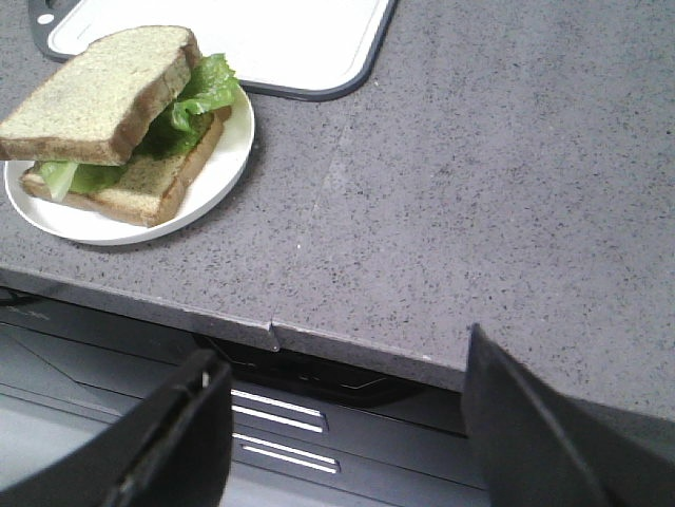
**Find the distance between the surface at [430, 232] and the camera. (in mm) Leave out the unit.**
348

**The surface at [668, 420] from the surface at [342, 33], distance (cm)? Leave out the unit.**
37.8

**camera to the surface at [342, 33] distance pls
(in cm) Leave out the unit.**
46.5

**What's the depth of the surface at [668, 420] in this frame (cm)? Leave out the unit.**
27.4

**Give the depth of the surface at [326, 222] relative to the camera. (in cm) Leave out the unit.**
35.8

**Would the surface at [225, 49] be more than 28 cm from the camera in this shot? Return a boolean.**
True

